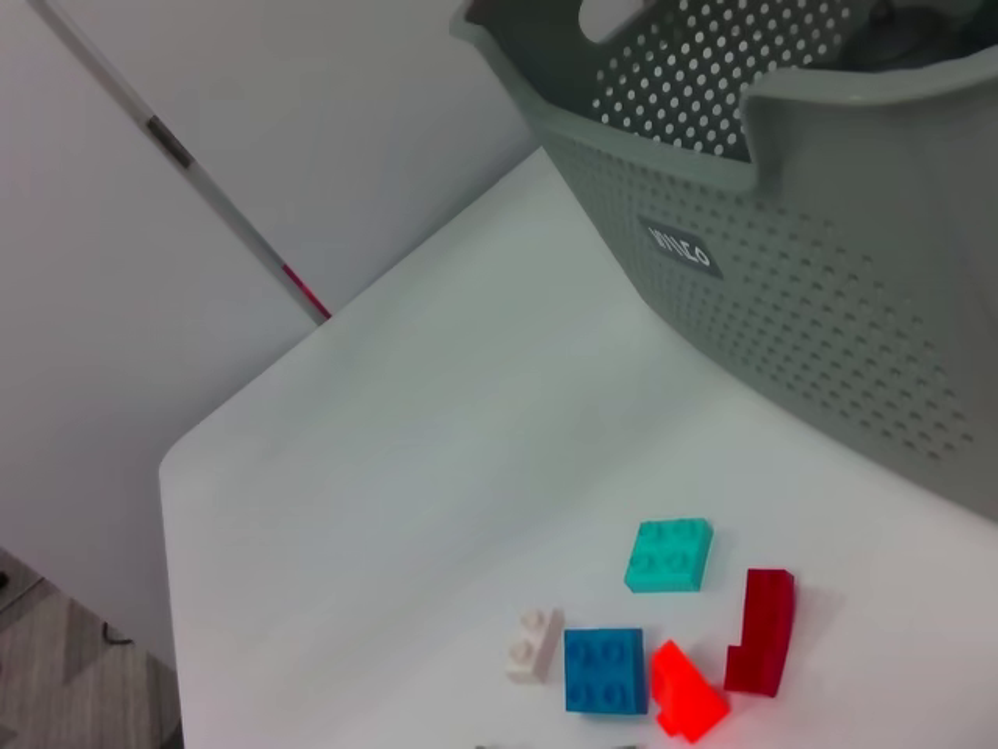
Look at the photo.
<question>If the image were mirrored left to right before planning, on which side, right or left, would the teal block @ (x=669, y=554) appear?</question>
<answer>Left.</answer>
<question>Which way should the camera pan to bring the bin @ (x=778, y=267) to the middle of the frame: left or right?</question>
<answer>Right.</answer>
